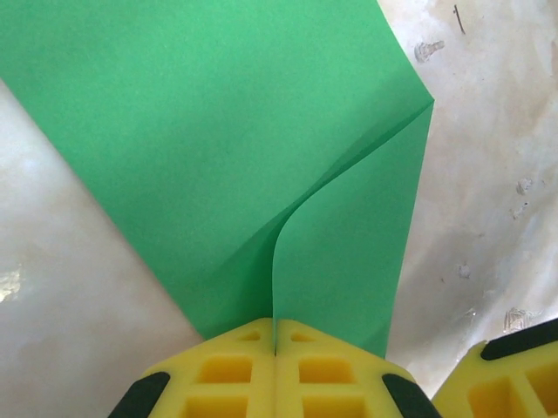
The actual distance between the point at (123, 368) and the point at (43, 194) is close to 4.3 centimeters.
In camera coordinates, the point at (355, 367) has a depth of 6.7 centimeters.
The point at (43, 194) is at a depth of 7.1 centimeters.
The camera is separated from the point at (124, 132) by 7.6 centimeters.
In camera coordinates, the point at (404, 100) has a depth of 10.9 centimeters.
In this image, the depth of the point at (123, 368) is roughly 8.0 centimeters.
